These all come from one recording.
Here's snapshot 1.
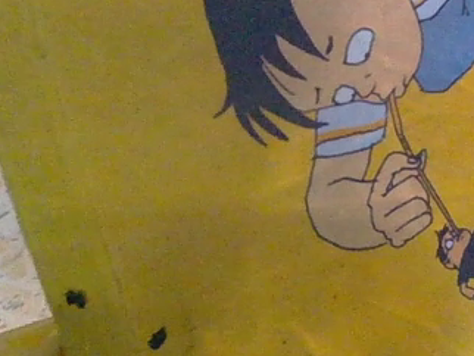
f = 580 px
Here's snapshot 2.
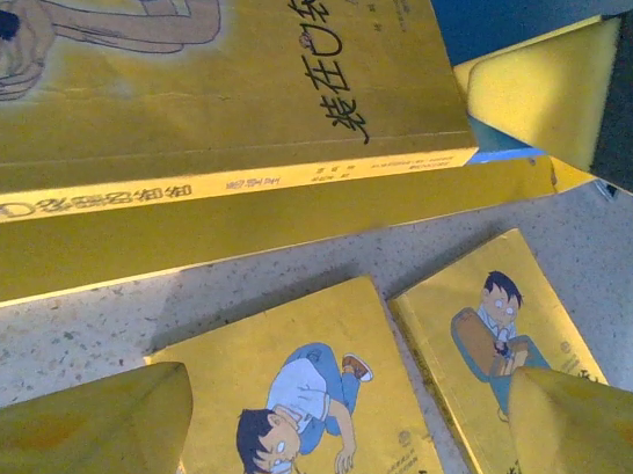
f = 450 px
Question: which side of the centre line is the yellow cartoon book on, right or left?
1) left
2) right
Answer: 2

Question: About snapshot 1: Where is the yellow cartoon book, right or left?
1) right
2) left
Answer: 1

